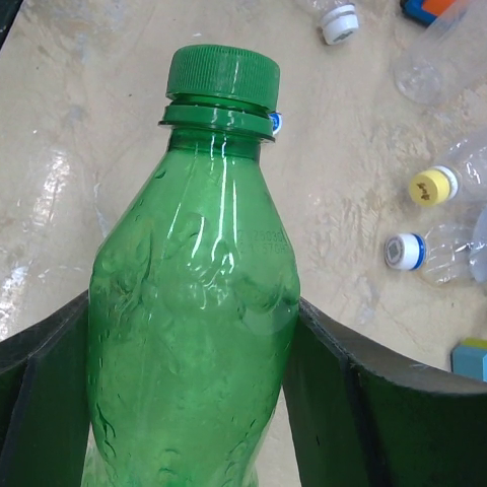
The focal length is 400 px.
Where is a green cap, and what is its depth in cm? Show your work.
Location: (220, 71)
Opposite edges: (170, 69), (278, 82)
Size in pixels = √((278 - 170)² + (82 - 69)²) = 109 px
Real size ≈ 2.8 cm
Distance = focal length · real size / size in pixels = 400 · 2.8 / 109 = 10.3 cm
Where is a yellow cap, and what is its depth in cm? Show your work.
Location: (430, 188)
Opposite edges: (422, 173), (438, 204)
Size in pixels = √((438 - 422)² + (204 - 173)²) = 35 px
Real size ≈ 2.9 cm
Distance = focal length · real size / size in pixels = 400 · 2.9 / 35 = 33.1 cm
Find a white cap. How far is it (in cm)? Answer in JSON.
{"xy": [340, 22], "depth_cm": 35.4}
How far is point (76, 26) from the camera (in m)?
0.326
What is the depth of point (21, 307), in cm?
27.5
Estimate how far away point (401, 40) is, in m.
0.402
